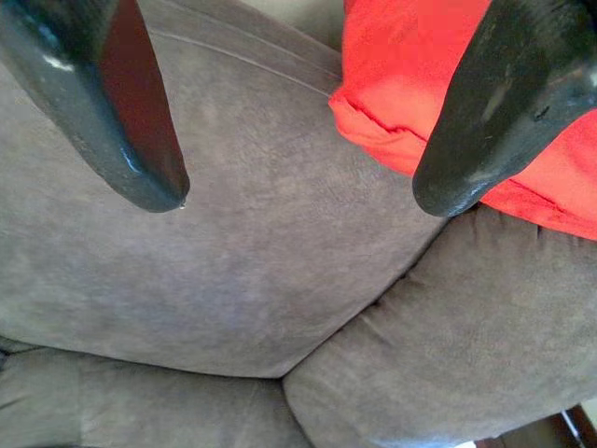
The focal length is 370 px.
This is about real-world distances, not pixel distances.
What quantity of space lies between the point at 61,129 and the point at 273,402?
679 millimetres

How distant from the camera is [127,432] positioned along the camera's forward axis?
21.69 inches

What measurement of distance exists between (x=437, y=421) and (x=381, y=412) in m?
0.079

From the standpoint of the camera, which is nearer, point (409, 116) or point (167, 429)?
point (409, 116)

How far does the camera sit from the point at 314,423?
2.061ft

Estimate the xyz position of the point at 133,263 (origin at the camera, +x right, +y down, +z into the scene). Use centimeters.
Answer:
(-18.5, 4.5, 40.8)

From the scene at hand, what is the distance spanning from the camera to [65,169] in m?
0.335

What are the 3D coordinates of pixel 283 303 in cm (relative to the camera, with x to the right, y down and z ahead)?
(-2.3, 10.4, 47.7)

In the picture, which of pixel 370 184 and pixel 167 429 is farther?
pixel 167 429

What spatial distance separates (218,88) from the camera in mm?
327

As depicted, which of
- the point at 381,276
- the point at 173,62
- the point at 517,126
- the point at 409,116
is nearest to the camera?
the point at 517,126

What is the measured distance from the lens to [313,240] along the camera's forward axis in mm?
408

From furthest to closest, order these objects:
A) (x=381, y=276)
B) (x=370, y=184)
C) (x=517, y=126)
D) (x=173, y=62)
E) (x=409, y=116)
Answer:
1. (x=381, y=276)
2. (x=370, y=184)
3. (x=173, y=62)
4. (x=409, y=116)
5. (x=517, y=126)

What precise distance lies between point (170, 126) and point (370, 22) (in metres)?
0.310

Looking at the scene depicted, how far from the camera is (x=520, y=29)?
2.33 inches

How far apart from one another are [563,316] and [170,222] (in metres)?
0.401

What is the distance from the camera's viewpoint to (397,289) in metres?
0.470

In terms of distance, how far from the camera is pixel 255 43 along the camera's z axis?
1.164ft

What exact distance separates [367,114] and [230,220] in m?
0.198

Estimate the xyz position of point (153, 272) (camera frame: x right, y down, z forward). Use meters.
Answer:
(-0.168, 0.056, 0.418)

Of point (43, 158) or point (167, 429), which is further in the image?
point (167, 429)

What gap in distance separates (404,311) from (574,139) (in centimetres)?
26.8

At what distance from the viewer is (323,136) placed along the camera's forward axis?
0.358 metres
